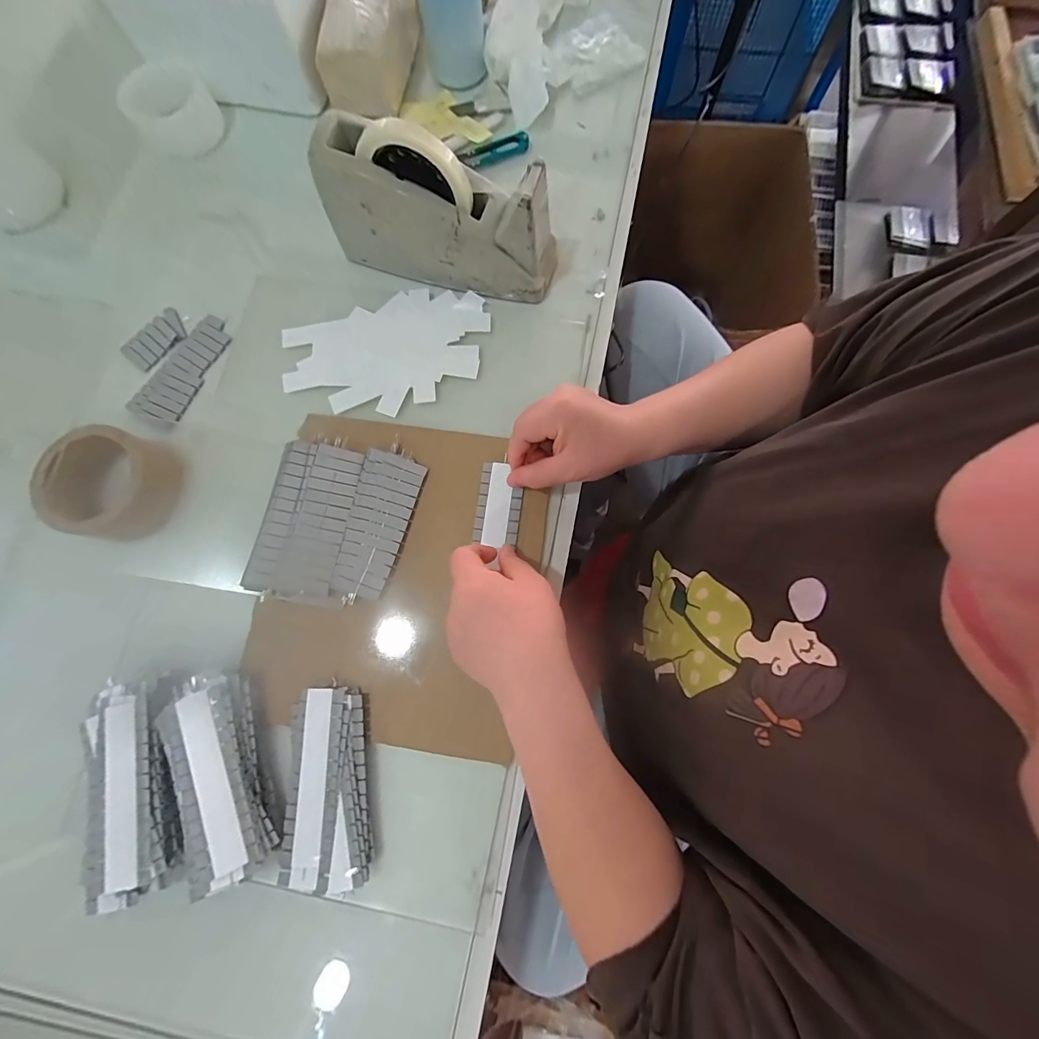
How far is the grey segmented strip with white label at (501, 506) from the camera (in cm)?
39.1
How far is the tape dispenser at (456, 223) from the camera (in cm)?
39.7
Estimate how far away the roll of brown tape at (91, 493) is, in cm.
38.7
